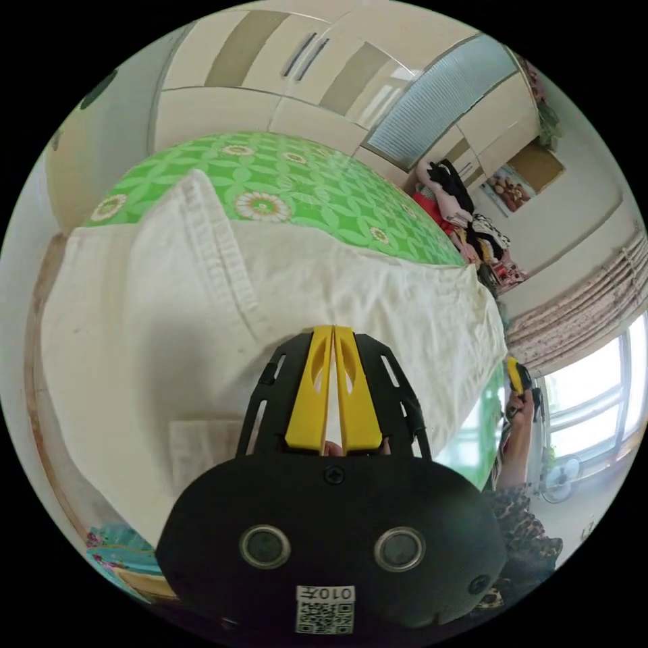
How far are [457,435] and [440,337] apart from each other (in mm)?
179

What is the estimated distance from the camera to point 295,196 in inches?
11.14

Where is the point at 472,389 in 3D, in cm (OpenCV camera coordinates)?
(30.7, 12.5, 31.3)

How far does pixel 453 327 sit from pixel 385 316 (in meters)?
0.213

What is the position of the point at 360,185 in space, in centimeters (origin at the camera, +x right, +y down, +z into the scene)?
(9.7, -40.8, 44.0)

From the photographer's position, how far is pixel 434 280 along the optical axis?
1.229ft

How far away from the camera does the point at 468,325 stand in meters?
0.395

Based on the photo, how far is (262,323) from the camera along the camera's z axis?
16.0 centimetres

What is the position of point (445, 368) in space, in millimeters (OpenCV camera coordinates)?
(200, 64, 278)

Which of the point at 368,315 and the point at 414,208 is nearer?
the point at 368,315

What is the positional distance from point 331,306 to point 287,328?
0.202ft

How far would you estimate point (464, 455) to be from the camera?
25.3 cm

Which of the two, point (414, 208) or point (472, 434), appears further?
point (414, 208)

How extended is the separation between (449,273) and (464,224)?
1112 mm

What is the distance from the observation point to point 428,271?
1.250ft

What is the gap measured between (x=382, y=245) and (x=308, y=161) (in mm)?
302

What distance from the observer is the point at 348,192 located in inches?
15.03

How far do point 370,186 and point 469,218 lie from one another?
3.592 ft

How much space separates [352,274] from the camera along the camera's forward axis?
23.8 cm

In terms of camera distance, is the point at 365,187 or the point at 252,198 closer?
the point at 252,198

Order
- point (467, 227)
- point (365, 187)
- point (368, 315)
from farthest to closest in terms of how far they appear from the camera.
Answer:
point (467, 227) > point (365, 187) > point (368, 315)

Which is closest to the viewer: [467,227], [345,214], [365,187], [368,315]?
[368,315]

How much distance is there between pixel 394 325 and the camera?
25.0 cm
